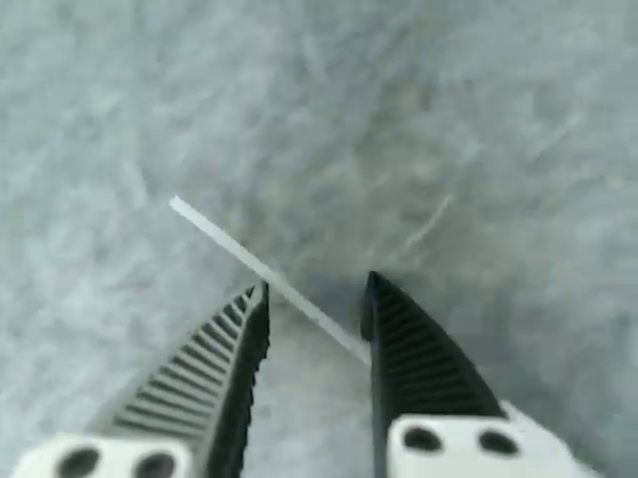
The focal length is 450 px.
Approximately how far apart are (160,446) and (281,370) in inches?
2.35

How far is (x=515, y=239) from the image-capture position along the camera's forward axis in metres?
0.14

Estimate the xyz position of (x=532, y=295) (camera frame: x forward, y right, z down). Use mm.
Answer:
(131, 62, 15)

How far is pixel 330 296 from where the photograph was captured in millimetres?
147

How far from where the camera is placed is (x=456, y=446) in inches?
2.85

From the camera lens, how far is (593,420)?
0.12 m

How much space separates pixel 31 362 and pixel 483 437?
0.524 ft

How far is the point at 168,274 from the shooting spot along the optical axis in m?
0.16

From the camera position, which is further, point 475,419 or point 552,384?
point 552,384

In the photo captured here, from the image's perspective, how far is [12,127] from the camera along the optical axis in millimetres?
171

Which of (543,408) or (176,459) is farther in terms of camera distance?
(543,408)

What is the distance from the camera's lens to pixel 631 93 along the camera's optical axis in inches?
5.30

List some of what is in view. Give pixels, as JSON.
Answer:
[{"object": "thin tube", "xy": [230, 244]}]

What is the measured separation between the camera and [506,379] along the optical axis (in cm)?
12.6

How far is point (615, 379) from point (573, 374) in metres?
0.01

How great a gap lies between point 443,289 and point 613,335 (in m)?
0.05

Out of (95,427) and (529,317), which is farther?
(529,317)

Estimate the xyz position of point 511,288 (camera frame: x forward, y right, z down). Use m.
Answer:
(0.132, 0.057, 0.013)
